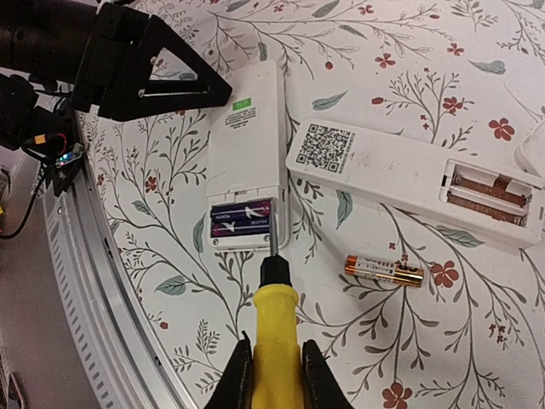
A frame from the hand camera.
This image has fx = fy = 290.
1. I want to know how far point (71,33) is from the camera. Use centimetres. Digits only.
12.6
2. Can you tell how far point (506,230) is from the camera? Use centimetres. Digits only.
10.9
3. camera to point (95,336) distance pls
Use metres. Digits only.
0.228
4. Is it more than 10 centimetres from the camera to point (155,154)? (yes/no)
Yes.
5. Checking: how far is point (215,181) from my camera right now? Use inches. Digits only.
7.5
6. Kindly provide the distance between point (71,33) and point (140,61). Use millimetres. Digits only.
52
